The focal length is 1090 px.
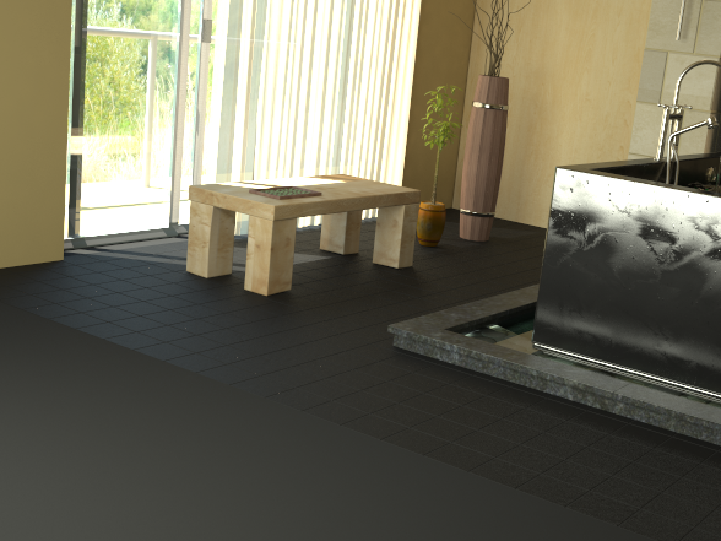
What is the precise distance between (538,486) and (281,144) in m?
3.39

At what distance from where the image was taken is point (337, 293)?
16.2ft

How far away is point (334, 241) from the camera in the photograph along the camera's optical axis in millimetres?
5762

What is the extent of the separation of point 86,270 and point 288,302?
936 millimetres

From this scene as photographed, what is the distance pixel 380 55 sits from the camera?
654 cm

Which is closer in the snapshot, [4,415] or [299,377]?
[4,415]

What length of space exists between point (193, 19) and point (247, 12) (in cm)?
28

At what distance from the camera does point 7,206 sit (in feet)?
15.6

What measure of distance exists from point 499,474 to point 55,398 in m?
1.36

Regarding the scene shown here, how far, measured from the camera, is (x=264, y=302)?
15.3 feet

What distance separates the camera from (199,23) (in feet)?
18.6

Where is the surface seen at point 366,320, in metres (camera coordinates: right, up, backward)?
(0.02, -0.21, -4.53)

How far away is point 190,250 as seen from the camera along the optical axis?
5018 millimetres

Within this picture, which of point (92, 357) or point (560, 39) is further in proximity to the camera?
point (560, 39)

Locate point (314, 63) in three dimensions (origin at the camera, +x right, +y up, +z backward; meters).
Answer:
(-0.25, 1.15, -6.08)

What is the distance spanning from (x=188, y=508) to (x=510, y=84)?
201 inches

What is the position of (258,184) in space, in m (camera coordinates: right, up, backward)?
(-0.48, 0.41, -5.20)

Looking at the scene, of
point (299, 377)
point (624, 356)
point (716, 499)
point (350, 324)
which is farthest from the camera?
point (350, 324)

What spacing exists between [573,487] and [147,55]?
132 inches

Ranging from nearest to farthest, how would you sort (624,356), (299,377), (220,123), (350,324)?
(299,377)
(624,356)
(350,324)
(220,123)

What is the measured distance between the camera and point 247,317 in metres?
4.42

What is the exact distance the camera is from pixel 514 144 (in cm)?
728

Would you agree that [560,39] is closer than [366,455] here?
No
